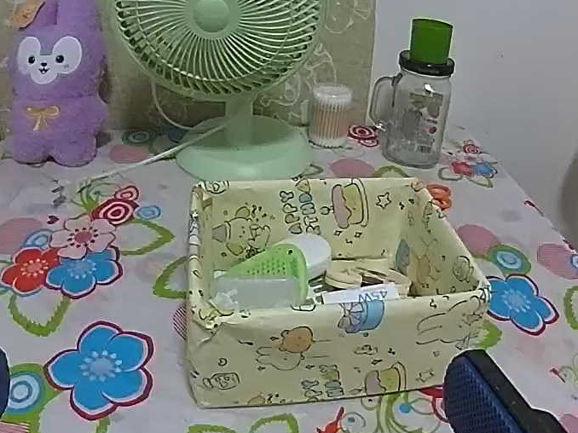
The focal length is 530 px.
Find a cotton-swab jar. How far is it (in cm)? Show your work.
Location: (331, 114)
Opposite edges: (328, 147), (332, 84)
Size in pixels = √((332 - 328)² + (147 - 84)²) = 63 px
True size ≈ 8.7 cm
Distance = focal length · true size / size in pixels = 530 · 8.7 / 63 = 73.2 cm
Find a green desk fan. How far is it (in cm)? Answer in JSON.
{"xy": [218, 27], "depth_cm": 48.2}
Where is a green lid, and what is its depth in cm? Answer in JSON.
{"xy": [430, 41], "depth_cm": 58.3}
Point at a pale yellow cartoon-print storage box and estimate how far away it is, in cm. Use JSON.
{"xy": [338, 360], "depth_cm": 32.3}
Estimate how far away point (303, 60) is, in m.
0.527
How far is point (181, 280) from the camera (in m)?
0.477
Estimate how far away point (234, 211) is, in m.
0.437
